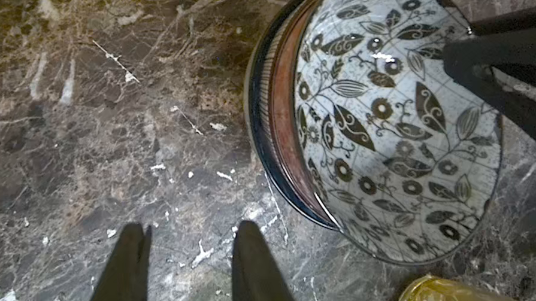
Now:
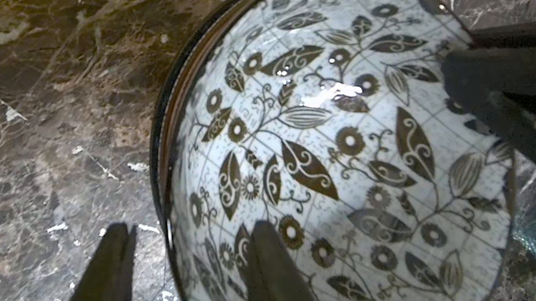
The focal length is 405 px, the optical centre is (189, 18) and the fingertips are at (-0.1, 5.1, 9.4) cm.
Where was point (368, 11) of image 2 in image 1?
[399, 5]
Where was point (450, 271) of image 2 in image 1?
[462, 188]
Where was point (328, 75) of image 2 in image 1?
[366, 58]
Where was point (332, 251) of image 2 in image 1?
[374, 184]
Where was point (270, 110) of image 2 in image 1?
[325, 80]
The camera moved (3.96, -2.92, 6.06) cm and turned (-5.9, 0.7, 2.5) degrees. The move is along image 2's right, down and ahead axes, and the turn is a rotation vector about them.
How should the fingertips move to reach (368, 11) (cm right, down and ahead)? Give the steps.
In image 1: (399, 5)
Lens distortion: small
With the camera's turn undone = (399, 5) rotated by (5.9, -0.7, -2.5) degrees = (393, -46)
Disparity in y = -46 - 11 = -57 px
Pixels from centre = -46 - 18 = -64 px
Depth = (focal length * move down - pixels from centre * move ahead) / disparity = (405 * (-2.92) - (-64) * 6.06) / (-57) = (-1182.6 - (-387.84)) / (-57) = -794.76 / (-57) = 13.9 cm
Right of the camera = (x - centre x) * depth / focal length = (368 - 189) * 13.9 / 405 = 6.1 cm
Down from the camera = (y - centre y) * depth / focal length = (11 - 18) * 13.9 / 405 = -0.2 cm
From the fingertips = (right, down, depth) - fingertips = (6.1, -0.2, 13.9) - (-0.1, 5.1, 9.4) = (6.2, -5.3, 4.5) cm
Between the fingers? no
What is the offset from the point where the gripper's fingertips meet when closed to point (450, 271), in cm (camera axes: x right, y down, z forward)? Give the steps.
In image 1: (462, 188)
Lens distortion: small
With the camera's turn undone = (462, 188) rotated by (5.9, -0.7, -2.5) degrees = (451, 128)
Disparity in y = 128 - 271 = -143 px
Pixels from centre = 128 - 18 = 110 px
Depth = (focal length * move down - pixels from centre * move ahead) / disparity = (405 * (-2.92) - 110 * 6.06) / (-143) = (-1182.6 - 666.6) / (-143) = -1849.2 / (-143) = 12.9 cm
Right of the camera: about 8.4 cm
Down from the camera: about 7.6 cm
From the fingertips = (right, down, depth) - fingertips = (8.4, 7.6, 12.9) - (-0.1, 5.1, 9.4) = (8.5, 2.5, 3.5) cm
Between the fingers? no
